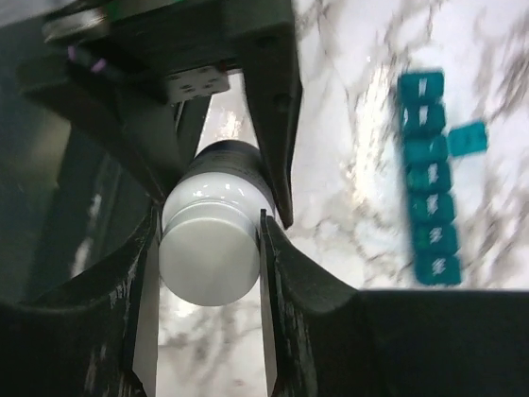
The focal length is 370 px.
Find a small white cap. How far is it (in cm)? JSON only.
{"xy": [209, 248], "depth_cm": 13.5}
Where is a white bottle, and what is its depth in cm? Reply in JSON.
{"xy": [211, 216], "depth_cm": 13.3}
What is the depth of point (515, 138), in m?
0.356
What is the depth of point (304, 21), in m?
0.408
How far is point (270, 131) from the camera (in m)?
0.155
